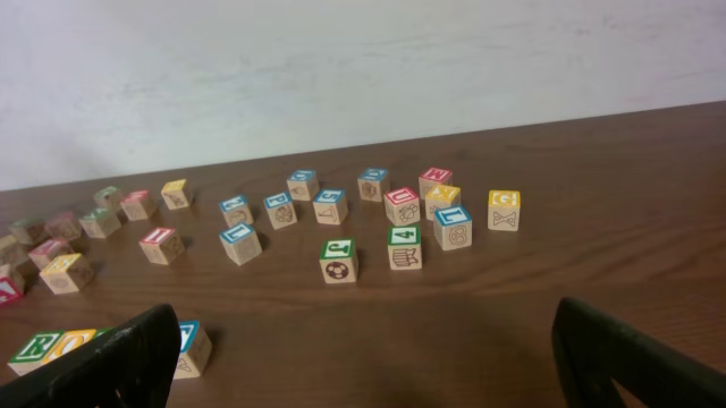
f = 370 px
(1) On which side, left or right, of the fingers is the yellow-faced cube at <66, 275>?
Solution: The answer is left.
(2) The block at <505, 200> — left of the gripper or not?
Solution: no
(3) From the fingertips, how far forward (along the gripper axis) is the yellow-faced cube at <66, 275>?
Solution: Approximately 245 mm.
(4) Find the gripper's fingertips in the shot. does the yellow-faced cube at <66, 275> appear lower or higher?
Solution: In the shot, the yellow-faced cube at <66, 275> appears higher than the gripper's fingertips.
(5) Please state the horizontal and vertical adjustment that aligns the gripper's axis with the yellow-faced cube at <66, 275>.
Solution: You'd move 313 mm left and 160 mm down.
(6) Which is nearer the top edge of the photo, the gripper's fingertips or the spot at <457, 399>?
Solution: The gripper's fingertips are nearer the top of the photo than the spot at <457, 399>.
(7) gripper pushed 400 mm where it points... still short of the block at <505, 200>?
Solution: no
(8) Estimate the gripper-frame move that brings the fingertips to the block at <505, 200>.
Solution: Shift 146 mm right, 81 mm down and 268 mm forward.
